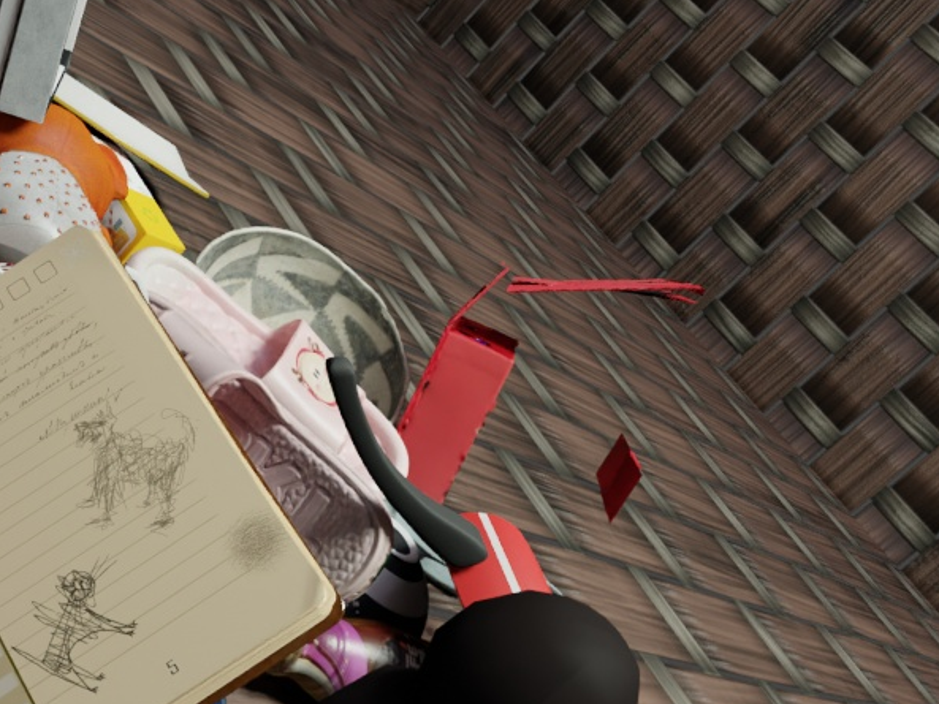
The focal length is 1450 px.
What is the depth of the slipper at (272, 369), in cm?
90.9
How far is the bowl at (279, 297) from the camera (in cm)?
102.5
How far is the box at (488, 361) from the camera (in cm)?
107.1
